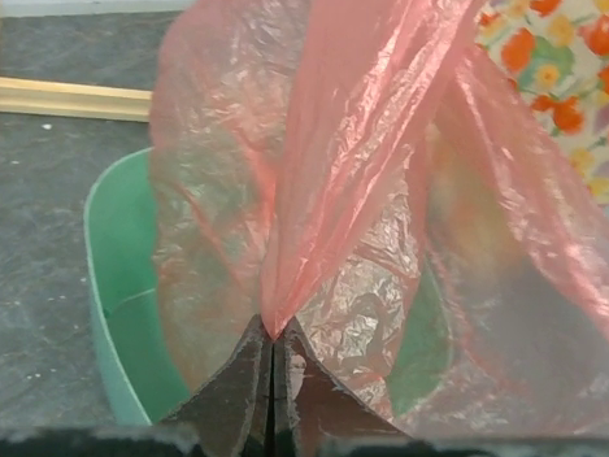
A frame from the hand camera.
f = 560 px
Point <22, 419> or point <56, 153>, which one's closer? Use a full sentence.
In the comparison between point <56, 153> and point <22, 419>, the closer to the camera is point <22, 419>.
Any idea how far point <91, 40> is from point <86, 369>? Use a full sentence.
Measured in 3D, the distance from point <91, 40> to point <86, 369> is 38.9 centimetres.
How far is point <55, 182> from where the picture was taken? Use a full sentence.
Point <55, 182> sits 57.8 centimetres from the camera.
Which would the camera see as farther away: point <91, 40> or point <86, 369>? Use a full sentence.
When point <91, 40> and point <86, 369> are compared by camera distance, the farther is point <91, 40>.
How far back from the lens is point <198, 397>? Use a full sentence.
From the lens, point <198, 397> is about 8.9 centimetres away.
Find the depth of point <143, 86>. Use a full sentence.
From the viewpoint of this photo, point <143, 86> is 66.6 centimetres away.
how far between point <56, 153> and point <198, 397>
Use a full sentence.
In the real scene, point <56, 153> and point <198, 397> are separated by 57.0 centimetres, point to point.
